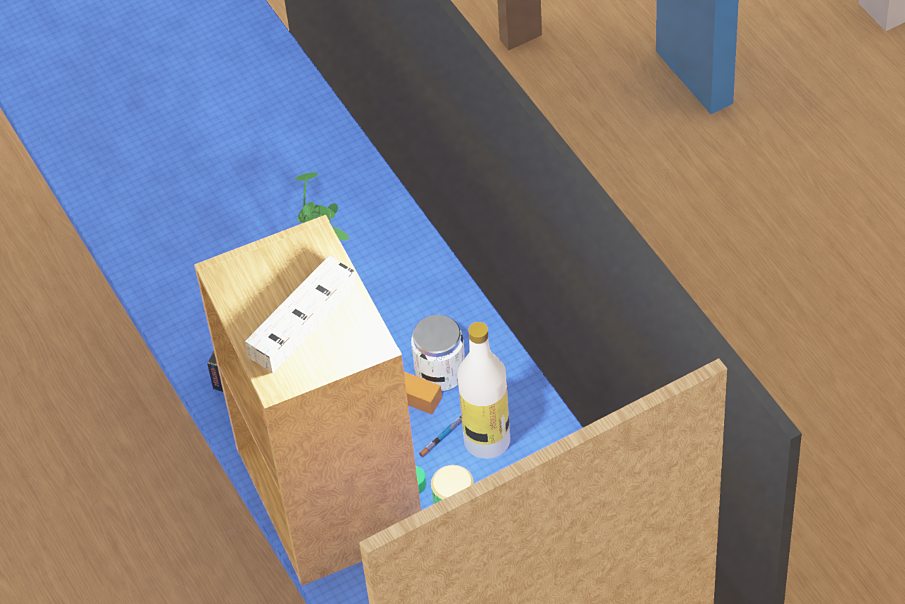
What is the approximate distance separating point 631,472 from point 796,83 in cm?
244.7

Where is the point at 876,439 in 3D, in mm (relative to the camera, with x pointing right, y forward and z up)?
(876, 4999, -284)

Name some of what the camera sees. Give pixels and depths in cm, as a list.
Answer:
- pen [440,436]: 394.4 cm
- jar [438,350]: 392.3 cm

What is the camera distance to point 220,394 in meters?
4.031

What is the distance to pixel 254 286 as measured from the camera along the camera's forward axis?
354.1 cm

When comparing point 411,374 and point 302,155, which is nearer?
point 411,374

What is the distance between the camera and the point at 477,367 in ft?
12.314

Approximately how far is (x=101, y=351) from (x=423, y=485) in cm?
155.6

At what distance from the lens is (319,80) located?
4.446m

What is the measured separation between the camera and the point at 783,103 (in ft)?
18.268

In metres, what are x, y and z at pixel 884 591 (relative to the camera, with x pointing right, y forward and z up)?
(0.855, 4.782, -0.572)

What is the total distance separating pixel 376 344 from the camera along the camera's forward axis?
11.370ft

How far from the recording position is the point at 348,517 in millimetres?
3709

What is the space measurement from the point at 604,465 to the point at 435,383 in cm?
73.1

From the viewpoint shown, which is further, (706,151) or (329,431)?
(706,151)

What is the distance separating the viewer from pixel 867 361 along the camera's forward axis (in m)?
5.118

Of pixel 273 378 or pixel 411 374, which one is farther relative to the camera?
pixel 411 374

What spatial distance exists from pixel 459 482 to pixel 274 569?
1226 millimetres
